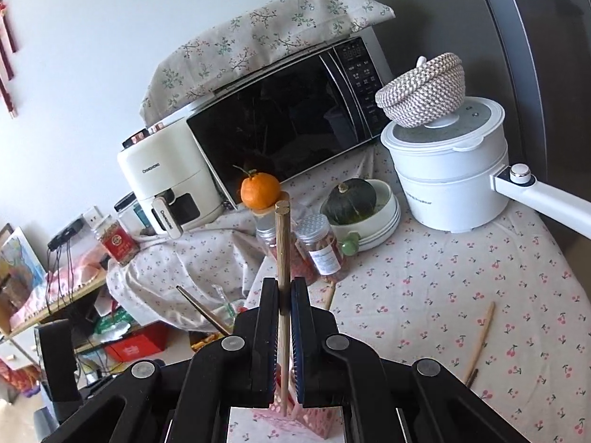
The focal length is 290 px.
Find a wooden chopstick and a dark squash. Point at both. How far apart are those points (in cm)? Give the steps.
Wooden chopstick: pixel (490, 313), depth ~ 30.4 cm
Dark squash: pixel (350, 202), depth ~ 52.8 cm
Offset across the image ~ 21.8 cm
Depth offset = 52.8 - 30.4 = 22.4 cm
Straight-line distance = sqrt(offset across the image**2 + depth offset**2) = sqrt(21.8**2 + 22.4**2) = 31.3 cm
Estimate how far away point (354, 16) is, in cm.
51.3
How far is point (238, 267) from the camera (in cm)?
76.8
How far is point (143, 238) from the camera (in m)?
0.805
